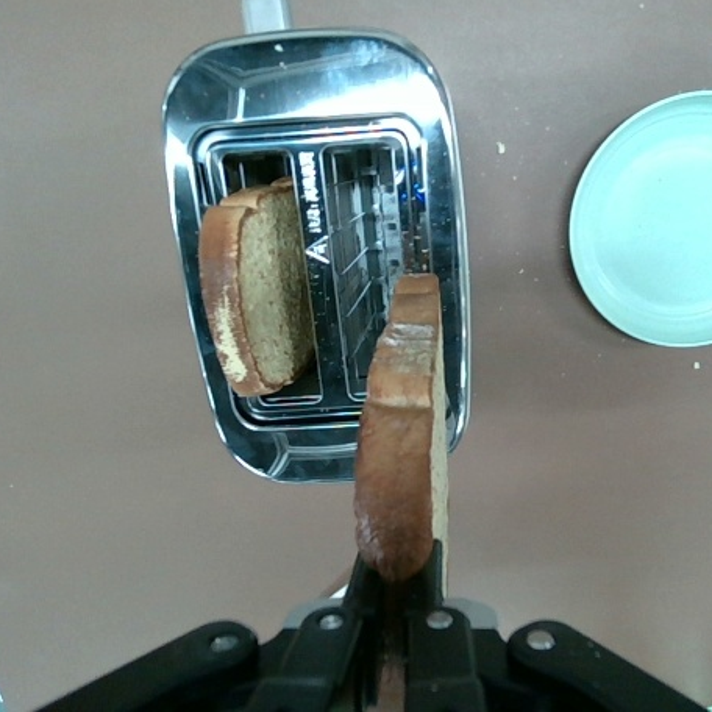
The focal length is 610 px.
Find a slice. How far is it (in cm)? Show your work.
Pixel: (253, 267)
Opposite edges: (244, 189), (267, 392)
Size in the image = √((267 − 244)² + (392 − 189)²) = 204 px
Real size ≈ 10.3 cm
Distance = focal length × real size / size in the image = 610 × 10.3 / 204 = 30.8 cm
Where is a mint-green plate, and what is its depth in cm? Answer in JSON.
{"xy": [698, 208], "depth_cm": 48.5}
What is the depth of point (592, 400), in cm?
54.2
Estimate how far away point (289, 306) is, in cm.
34.7
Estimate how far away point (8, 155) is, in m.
0.476
